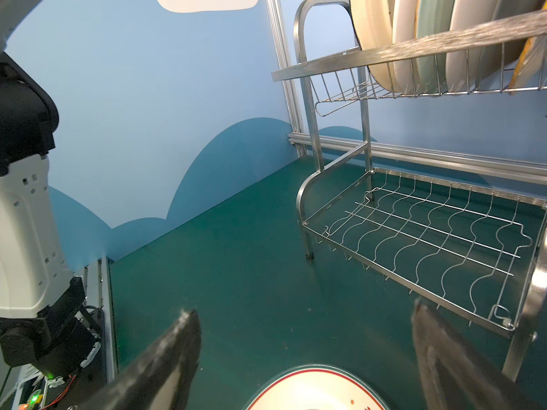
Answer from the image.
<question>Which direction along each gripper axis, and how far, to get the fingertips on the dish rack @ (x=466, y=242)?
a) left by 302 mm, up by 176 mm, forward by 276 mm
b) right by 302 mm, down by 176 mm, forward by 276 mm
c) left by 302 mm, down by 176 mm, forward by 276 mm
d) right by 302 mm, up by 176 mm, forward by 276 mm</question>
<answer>b</answer>
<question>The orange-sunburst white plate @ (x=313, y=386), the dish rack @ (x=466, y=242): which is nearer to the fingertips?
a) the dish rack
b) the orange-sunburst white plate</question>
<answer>b</answer>
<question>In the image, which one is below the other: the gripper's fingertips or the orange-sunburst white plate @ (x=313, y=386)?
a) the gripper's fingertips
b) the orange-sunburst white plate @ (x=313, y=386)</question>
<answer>b</answer>
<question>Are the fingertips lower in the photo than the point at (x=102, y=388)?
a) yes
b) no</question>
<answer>b</answer>
